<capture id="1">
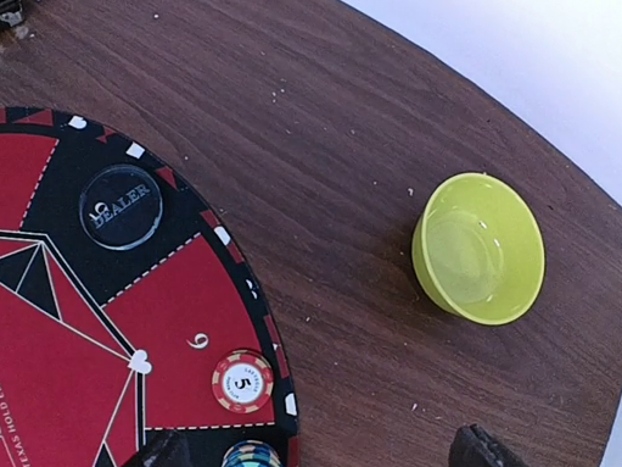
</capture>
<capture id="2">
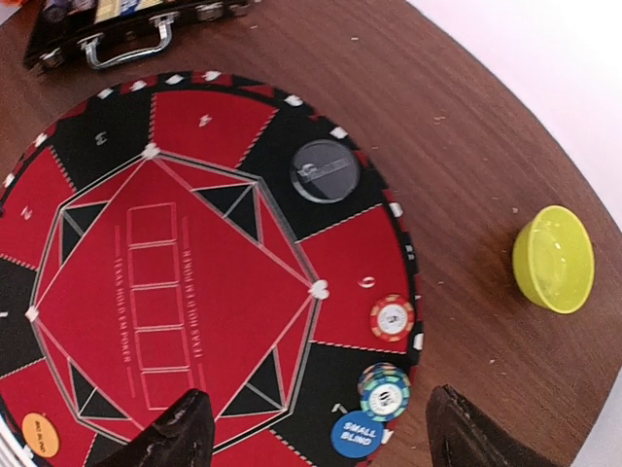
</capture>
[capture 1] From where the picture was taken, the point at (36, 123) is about twenty-eight centimetres away.
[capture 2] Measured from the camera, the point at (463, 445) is seven centimetres away.
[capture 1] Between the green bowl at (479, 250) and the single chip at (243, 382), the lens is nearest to the single chip.
